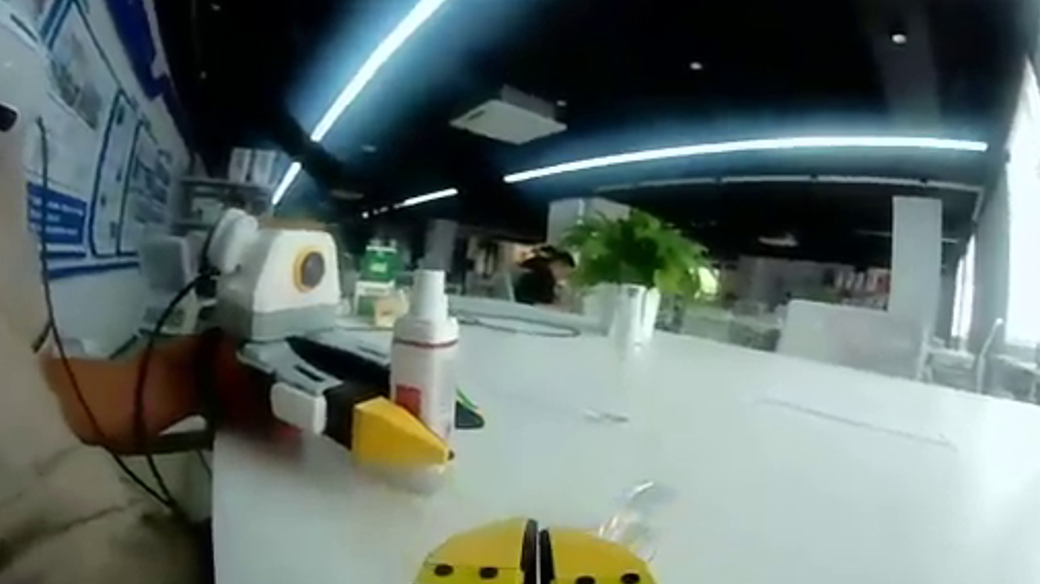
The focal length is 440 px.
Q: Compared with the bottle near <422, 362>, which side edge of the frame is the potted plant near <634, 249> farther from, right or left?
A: left
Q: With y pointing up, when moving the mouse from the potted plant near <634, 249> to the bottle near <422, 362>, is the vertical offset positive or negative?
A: negative
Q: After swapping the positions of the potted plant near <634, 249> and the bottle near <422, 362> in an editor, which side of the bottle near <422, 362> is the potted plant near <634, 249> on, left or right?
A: left
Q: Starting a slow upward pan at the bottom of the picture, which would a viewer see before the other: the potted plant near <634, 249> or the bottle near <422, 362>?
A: the bottle
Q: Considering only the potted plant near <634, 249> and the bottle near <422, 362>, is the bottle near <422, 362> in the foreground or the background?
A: the foreground
